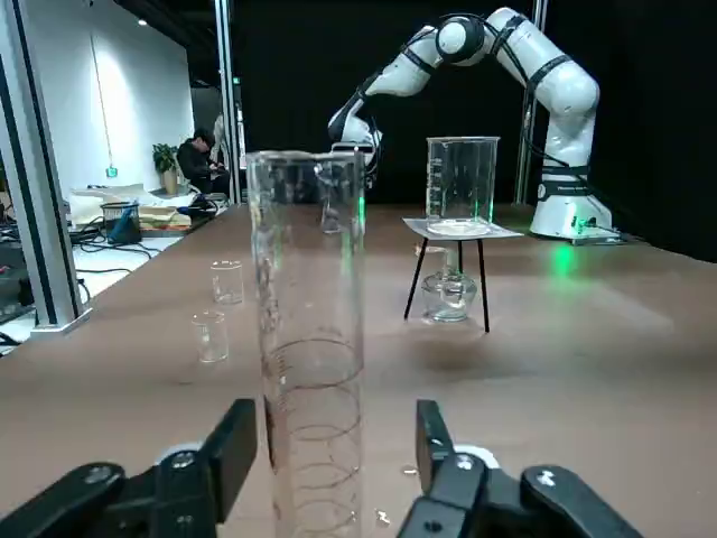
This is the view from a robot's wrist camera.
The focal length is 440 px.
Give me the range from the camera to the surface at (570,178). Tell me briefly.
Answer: Seen from the camera, the surface at (570,178) lies at a depth of 107.8 cm.
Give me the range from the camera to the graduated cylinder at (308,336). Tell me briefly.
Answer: Seen from the camera, the graduated cylinder at (308,336) lies at a depth of 12.7 cm.
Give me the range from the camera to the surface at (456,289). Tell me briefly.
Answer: Seen from the camera, the surface at (456,289) lies at a depth of 61.3 cm.
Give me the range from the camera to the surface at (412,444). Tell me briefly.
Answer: Seen from the camera, the surface at (412,444) lies at a depth of 36.3 cm.
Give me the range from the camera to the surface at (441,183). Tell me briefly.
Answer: Seen from the camera, the surface at (441,183) lies at a depth of 55.0 cm.
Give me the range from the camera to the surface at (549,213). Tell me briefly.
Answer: Seen from the camera, the surface at (549,213) lies at a depth of 111.6 cm.
